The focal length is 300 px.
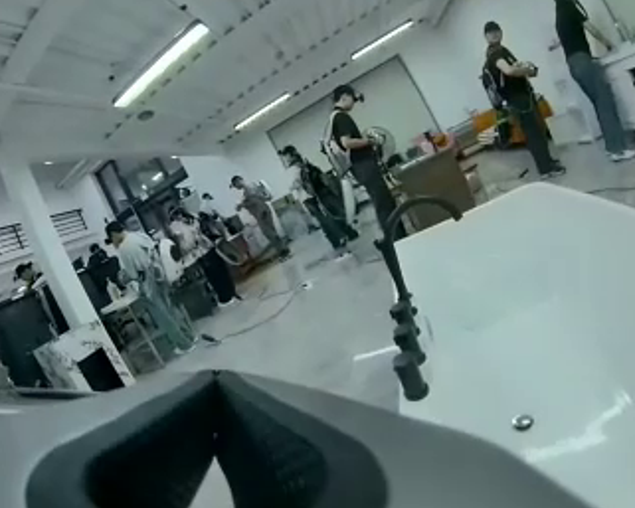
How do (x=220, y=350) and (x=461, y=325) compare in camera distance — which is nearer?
(x=461, y=325)

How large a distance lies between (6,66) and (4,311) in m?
2.190

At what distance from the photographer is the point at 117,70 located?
219.8 centimetres

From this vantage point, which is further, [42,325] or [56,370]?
[42,325]

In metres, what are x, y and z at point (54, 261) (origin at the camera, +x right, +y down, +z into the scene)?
(-2.344, 0.126, 2.025)

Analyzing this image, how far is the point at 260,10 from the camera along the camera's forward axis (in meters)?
2.665

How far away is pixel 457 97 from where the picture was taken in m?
5.007

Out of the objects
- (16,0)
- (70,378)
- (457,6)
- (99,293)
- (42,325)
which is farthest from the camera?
(457,6)

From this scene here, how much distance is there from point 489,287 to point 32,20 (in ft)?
10.341

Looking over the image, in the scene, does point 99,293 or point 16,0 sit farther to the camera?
point 99,293

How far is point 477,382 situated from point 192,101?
4.455m

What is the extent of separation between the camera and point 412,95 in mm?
4966

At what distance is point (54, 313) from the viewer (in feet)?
7.001

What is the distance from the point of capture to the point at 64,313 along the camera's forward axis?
2.086 metres

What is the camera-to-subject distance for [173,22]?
2.108 m

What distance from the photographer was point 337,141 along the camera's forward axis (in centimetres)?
264.8

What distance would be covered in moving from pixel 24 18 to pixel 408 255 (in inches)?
113.82

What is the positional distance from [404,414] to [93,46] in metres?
3.126

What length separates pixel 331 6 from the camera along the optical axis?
343.5 centimetres

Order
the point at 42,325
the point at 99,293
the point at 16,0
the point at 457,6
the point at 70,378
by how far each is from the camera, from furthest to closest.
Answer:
the point at 457,6
the point at 99,293
the point at 42,325
the point at 70,378
the point at 16,0

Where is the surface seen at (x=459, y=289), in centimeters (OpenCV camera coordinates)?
(65.5, 16.4, 140.9)

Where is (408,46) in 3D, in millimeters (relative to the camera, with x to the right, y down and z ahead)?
(1795, -3487, 4698)

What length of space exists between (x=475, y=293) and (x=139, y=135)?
13.928ft
